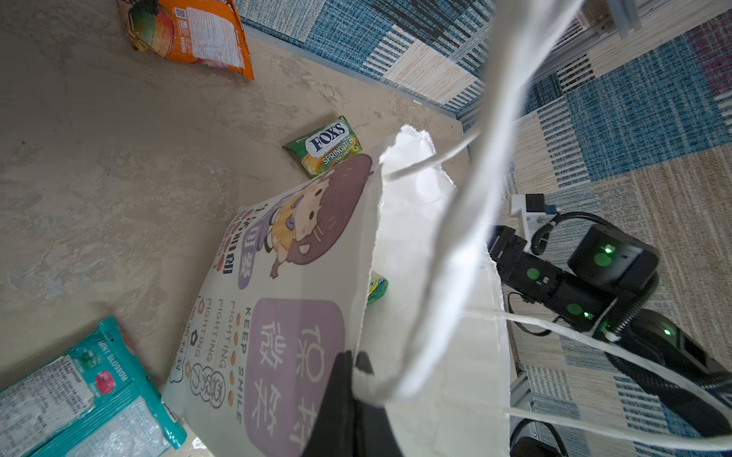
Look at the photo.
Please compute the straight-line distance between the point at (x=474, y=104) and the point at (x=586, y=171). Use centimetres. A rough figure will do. Roughly 35 centimetres.
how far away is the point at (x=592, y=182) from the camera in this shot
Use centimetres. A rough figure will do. I'd say 59 centimetres.
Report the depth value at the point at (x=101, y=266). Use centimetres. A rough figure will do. The depth is 26 centimetres.
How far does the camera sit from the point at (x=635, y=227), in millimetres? Roughly 538 millimetres from the viewpoint.
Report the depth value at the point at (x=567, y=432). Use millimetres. Looks like 637 millimetres.
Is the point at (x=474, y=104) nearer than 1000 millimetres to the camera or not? yep
